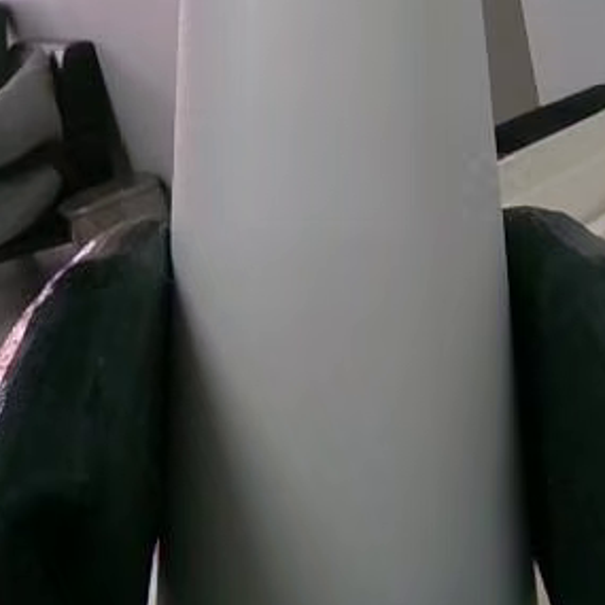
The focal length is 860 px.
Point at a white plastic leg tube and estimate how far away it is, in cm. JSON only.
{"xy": [347, 559], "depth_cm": 6.8}
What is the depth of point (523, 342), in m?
0.079
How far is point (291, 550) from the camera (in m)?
0.069
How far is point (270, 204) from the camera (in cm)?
7.7
